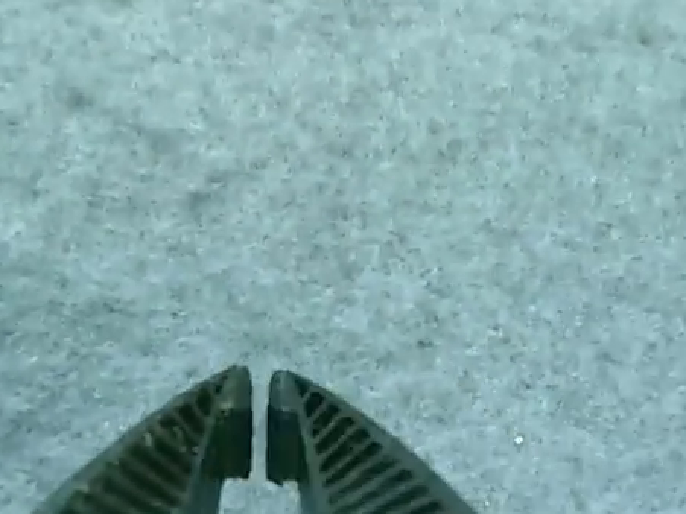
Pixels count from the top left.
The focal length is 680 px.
1. I'm wondering how far pixel 527,55 is from pixel 364,25. I need it in centimeters. Answer in JSON.
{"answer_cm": 4.9}
2. Assess if pixel 581,403 is at a larger distance from the camera than pixel 238,399. Answer in JSON.
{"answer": true}
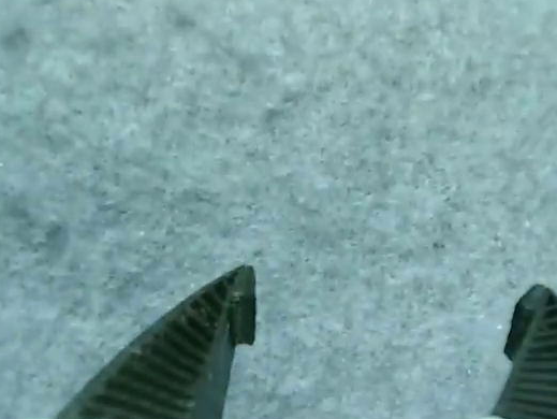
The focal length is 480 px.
3. I'm wondering how far pixel 210,172 is from pixel 259,253. I need it in centimeters. Answer in JSON.
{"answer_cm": 2.9}
4. Assess if pixel 210,172 is at a larger distance from the camera than pixel 546,380. Answer in JSON.
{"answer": true}
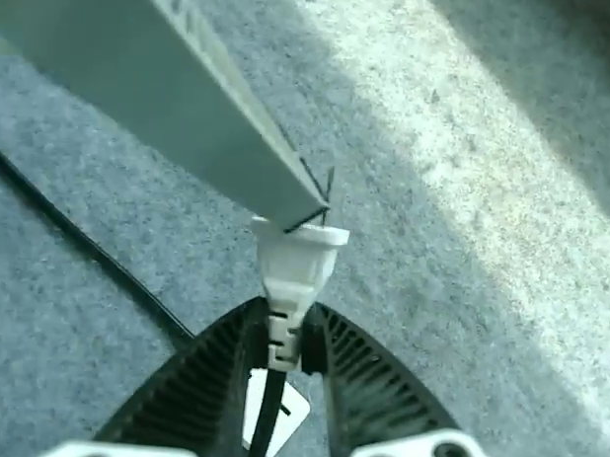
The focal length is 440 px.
5. I'm wondering how far pixel 0,197 is from pixel 273,266. I need it in centimeters. Answer in JSON.
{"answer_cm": 15.9}
6. Assess if pixel 240,48 is at a larger distance from the camera than pixel 0,197. Answer in JSON.
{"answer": true}
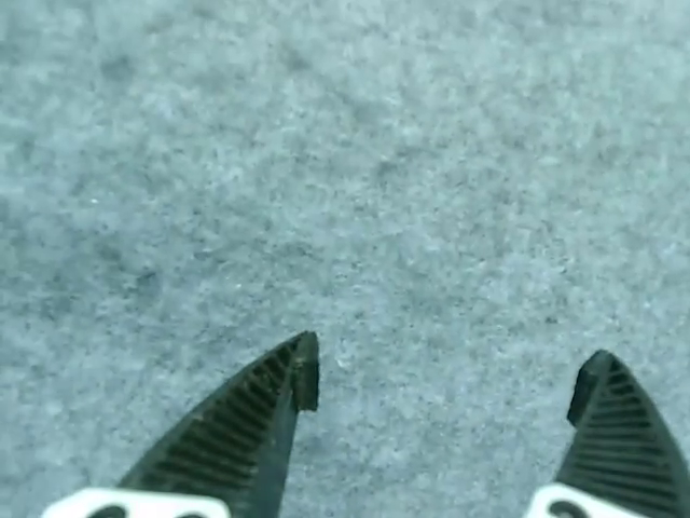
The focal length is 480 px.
7. I'm wondering how far pixel 127,202 is from pixel 234,479. I need it in centimeters. Answer in JSON.
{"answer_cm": 8.3}
8. Assess if pixel 137,476 is at a larger distance from the camera than pixel 481,147. Answer in JSON.
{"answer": false}
